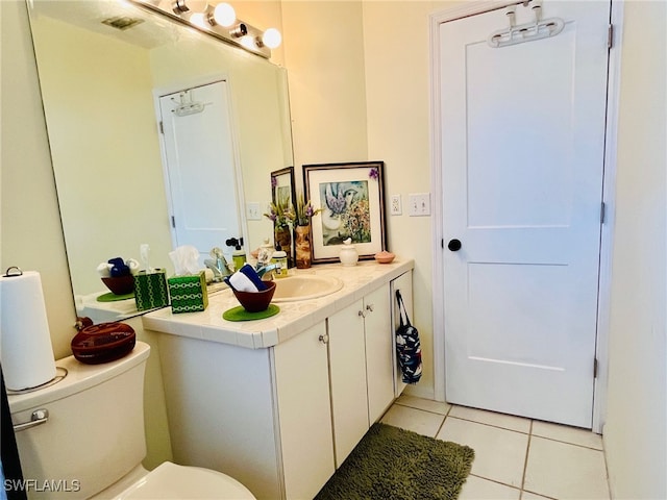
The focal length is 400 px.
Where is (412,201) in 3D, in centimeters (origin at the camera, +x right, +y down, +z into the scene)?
(45, -28, 227)

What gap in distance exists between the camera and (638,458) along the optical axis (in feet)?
3.98

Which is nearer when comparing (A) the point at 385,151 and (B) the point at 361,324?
(B) the point at 361,324

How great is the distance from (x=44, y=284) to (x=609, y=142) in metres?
2.28

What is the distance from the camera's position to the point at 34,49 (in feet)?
3.92

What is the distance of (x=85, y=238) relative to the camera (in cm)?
133

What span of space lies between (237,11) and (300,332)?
1615 mm

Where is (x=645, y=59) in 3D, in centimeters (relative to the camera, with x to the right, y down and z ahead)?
(100, -61, 127)

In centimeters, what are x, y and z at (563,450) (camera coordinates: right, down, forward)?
(109, 95, 190)

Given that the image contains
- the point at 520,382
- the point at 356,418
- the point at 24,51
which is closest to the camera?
the point at 24,51

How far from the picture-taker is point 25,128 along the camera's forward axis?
1.17 meters

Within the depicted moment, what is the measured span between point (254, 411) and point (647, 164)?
1465mm

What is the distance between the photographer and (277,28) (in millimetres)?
2268

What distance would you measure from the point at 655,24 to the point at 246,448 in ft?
6.05

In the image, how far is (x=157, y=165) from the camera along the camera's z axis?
5.12 ft

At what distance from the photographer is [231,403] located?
137 cm

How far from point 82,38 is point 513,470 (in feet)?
7.83

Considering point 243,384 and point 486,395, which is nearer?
point 243,384

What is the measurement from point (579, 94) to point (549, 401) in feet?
5.02

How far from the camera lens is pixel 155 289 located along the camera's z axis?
1.51 m

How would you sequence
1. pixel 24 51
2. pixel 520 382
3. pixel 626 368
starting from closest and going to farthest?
pixel 24 51 → pixel 626 368 → pixel 520 382

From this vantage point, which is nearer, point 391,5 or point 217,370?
point 217,370

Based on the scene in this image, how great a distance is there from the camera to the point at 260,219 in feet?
6.91
